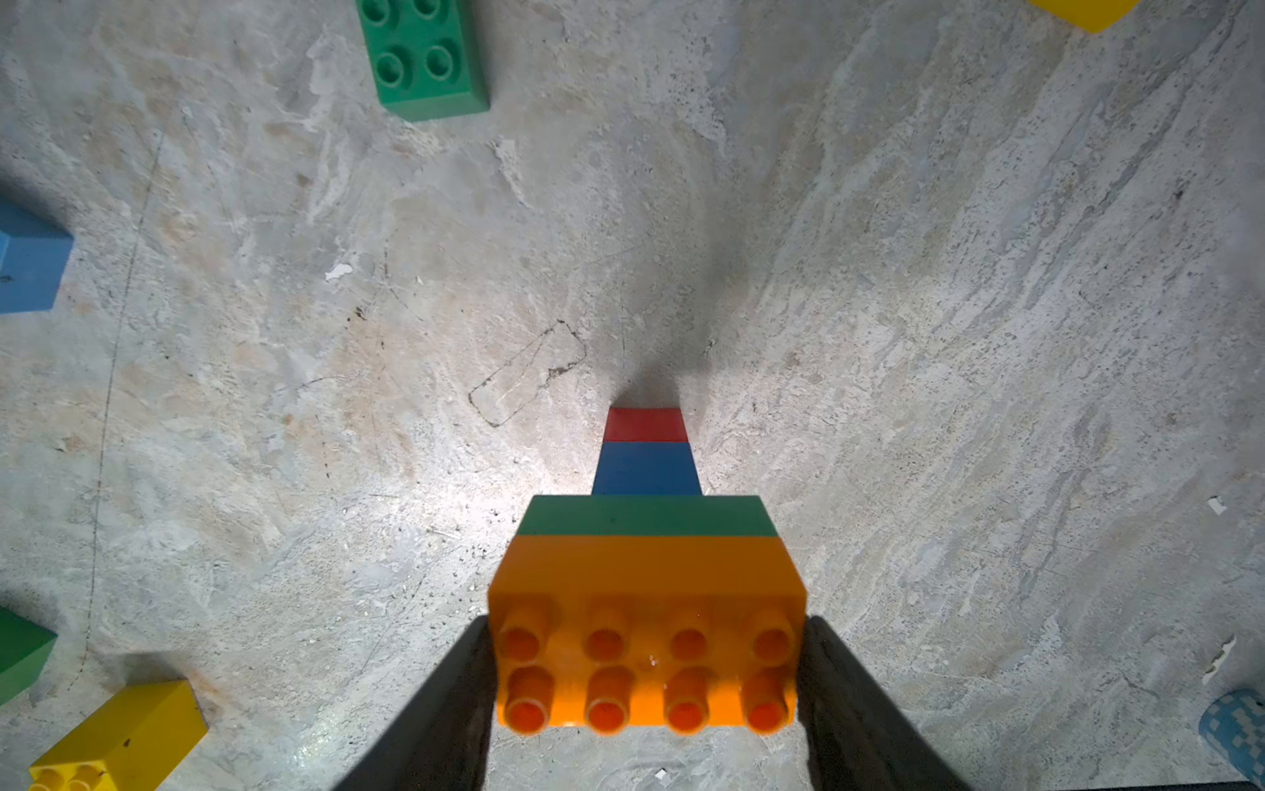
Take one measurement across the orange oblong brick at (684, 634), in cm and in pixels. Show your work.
True span ≈ 6.0 cm
Edge pixels: (492, 633), (799, 635)
Span in pixels = √((799 − 492)² + (635 − 633)²) = 307 px
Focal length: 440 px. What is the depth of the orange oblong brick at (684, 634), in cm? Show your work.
Distance from the camera = focal length × true span / span in pixels = 440 × 6.0 / 307 = 8.6 cm
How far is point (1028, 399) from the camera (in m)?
0.204
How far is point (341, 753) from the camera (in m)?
0.240
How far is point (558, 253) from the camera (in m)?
0.181
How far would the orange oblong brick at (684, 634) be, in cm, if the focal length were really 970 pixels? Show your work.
Distance from the camera = focal length × true span / span in pixels = 970 × 6.0 / 307 = 19.0 cm
